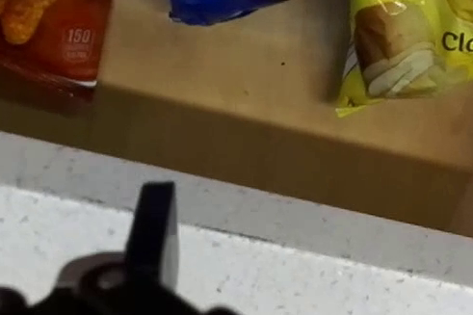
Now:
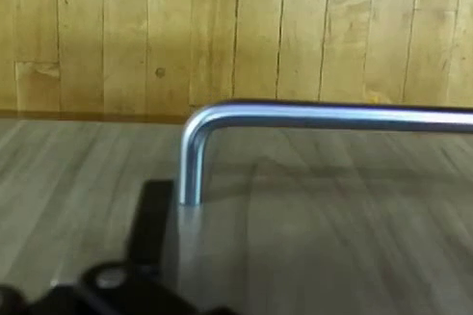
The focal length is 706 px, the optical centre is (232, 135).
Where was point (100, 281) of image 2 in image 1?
on the gripper
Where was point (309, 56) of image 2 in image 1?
out of view
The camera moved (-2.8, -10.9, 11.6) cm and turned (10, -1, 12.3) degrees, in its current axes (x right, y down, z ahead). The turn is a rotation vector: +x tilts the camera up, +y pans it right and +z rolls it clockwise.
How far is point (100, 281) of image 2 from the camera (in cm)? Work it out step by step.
Match in image 1: it moves with the camera, so can't triangulate
Estimated depth ~ 11.4 cm
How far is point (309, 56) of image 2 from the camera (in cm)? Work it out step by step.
Match in image 1: out of view, so can't triangulate
Estimated depth ~ 89.5 cm
